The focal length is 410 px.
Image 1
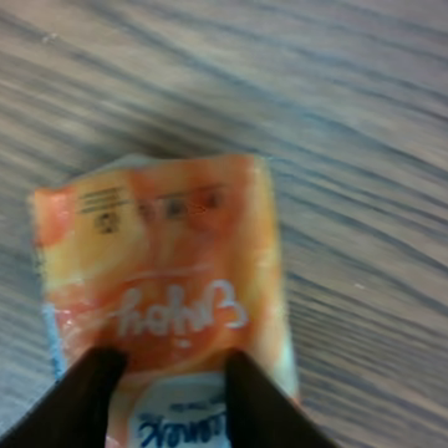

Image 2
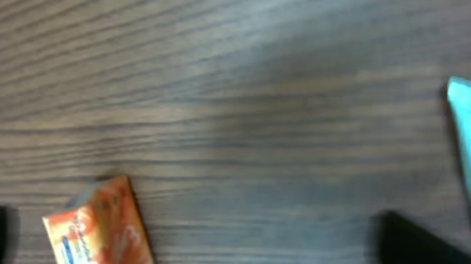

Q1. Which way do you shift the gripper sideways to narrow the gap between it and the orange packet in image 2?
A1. Left.

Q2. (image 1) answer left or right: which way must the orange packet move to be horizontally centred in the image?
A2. Right.

